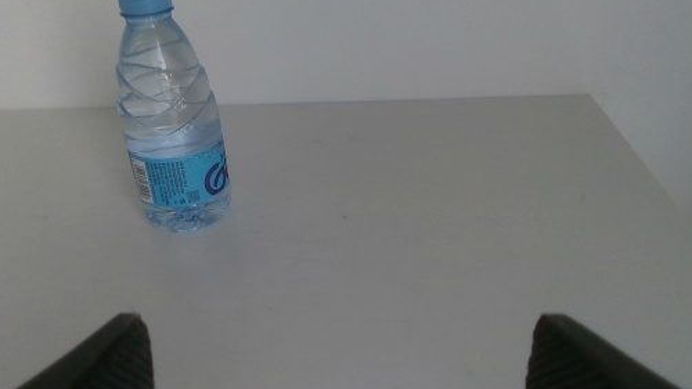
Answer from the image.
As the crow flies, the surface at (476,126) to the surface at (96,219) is 13.7 inches.
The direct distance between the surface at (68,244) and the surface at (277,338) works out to 7.4 inches.
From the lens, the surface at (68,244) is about 17.0 inches away.
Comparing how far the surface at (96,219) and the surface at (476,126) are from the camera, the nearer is the surface at (96,219).
